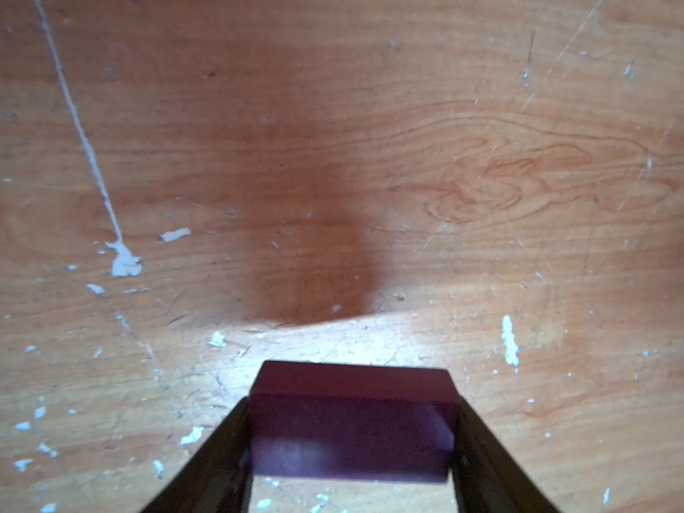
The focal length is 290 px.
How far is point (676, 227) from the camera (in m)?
0.149
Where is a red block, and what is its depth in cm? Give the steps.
Location: (342, 422)
Edge pixels: (249, 417), (455, 427)
Apparent size = sqrt((455 - 249)**2 + (427 - 417)**2) = 206 px
Actual size ~ 5.7 cm
Depth = focal length * actual size / apparent size = 290 * 5.7 / 206 = 8.0 cm
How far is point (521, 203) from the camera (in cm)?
13.1
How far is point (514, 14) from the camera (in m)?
0.113
